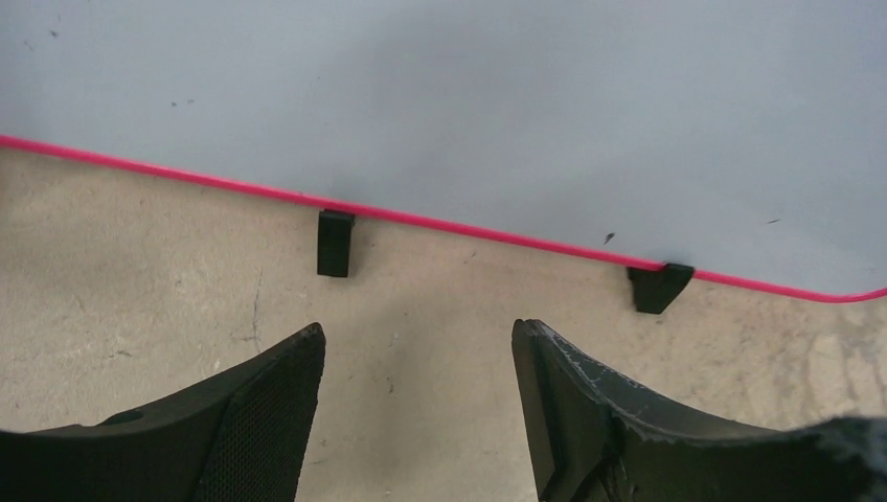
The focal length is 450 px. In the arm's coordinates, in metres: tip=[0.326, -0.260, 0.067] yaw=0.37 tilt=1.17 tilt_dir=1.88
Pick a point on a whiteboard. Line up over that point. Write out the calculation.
Whiteboard: at (669, 124)
Where the gripper would land: (413, 348)
Gap right in the image ≈ 0.082 m
Gap up in the image ≈ 0.071 m
Image right, in the arm's axes = (cos(yaw), sin(yaw)) = (cos(0.37), sin(0.37)) = (0.932, 0.362)
Image up, in the arm's axes = (-sin(yaw), cos(yaw)) = (-0.362, 0.932)
Move = gap right * image right + gap up * image up = 0.082 * (0.932, 0.362) + 0.071 * (-0.362, 0.932) = (0.051, 0.096) m
Target = tip + move = (0.326, -0.260) + (0.051, 0.096) = (0.377, -0.164) m
Length of the move = sqrt(0.051^2 + 0.096^2) = 0.109 m
Lined up already (within 0.02 m)? 0.109 >= 0.02, so no
